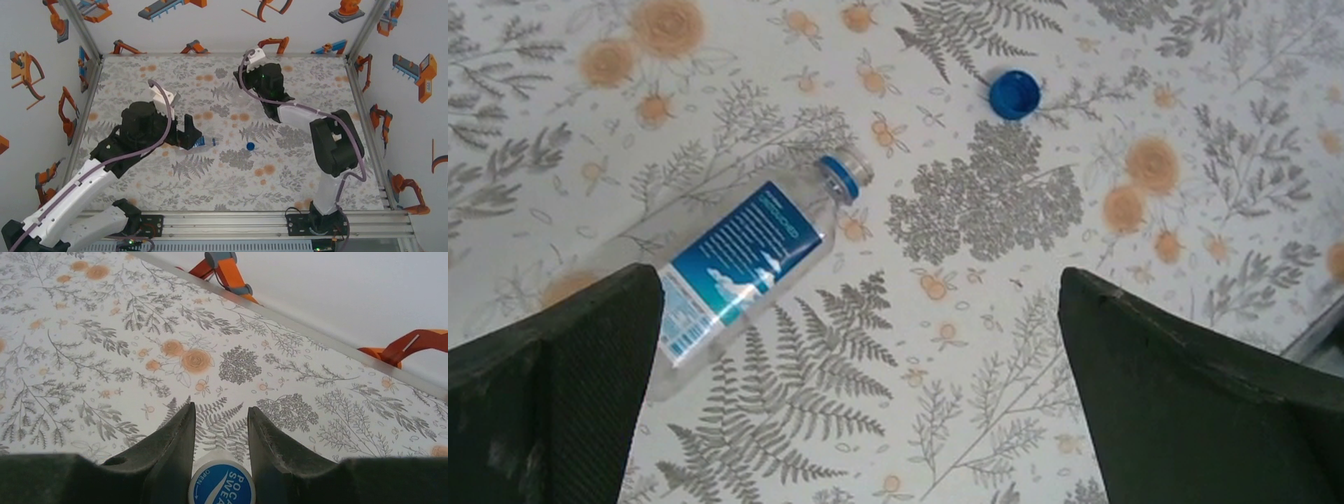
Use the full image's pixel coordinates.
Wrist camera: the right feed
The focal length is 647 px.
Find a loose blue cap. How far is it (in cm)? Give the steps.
Position in the image: (1013, 94)
Edges: (1001, 75), (1028, 116)
Size in the image = √((1028 - 1001)² + (116 - 75)²) = 49 px
Actual size ≈ 3.2 cm
Depth = focal length · actual size / size in the image = 647 · 3.2 / 49 = 42.3 cm
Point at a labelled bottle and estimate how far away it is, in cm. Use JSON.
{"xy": [743, 254], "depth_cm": 30.5}
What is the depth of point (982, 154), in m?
0.408
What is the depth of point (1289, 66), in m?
0.481
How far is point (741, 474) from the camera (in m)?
0.335
